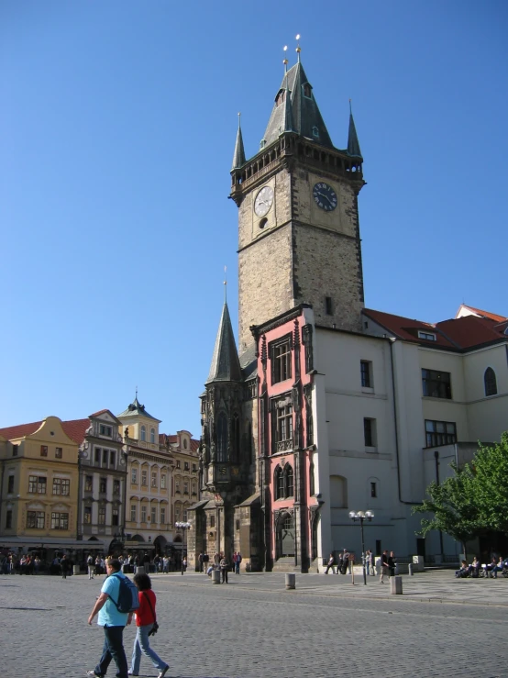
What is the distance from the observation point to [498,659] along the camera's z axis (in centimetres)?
1116

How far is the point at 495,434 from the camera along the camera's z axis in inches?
1902

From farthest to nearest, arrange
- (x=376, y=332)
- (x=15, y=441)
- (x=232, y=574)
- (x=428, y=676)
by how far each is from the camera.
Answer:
(x=15, y=441) → (x=376, y=332) → (x=232, y=574) → (x=428, y=676)

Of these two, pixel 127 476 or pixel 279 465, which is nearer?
pixel 279 465

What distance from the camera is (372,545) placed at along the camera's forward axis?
44.0m

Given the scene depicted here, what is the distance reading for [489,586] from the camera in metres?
27.2

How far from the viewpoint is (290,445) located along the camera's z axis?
45594 mm

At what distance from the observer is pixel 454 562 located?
43.2 meters

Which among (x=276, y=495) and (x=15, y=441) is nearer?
(x=276, y=495)

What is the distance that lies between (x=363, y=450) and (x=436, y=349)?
9801 mm

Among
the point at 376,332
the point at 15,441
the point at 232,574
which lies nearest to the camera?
the point at 232,574

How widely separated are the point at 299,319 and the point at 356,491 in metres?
11.0

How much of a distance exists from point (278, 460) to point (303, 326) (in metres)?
8.65

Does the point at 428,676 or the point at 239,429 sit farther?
the point at 239,429

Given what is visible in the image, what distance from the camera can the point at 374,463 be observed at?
4553 cm

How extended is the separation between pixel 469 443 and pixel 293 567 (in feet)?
41.8

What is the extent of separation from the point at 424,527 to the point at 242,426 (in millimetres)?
17679

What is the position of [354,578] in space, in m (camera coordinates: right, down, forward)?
(4.68, 11.15, 34.25)

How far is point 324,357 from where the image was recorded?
1786 inches

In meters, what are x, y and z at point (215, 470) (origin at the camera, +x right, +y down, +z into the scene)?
(-2.65, 8.93, 50.06)

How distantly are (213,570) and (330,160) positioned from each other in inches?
1357

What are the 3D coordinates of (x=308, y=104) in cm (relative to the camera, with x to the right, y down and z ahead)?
(455, -1958, 6131)

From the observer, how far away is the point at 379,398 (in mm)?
47062
